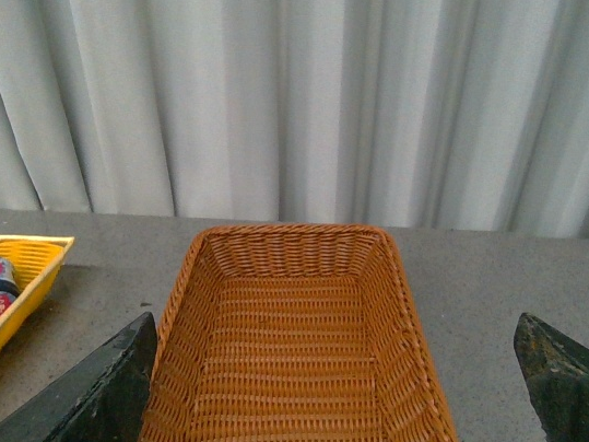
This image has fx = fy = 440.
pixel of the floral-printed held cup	Not visible.
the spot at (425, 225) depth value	720 mm.
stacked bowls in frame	No.
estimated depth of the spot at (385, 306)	457 mm.
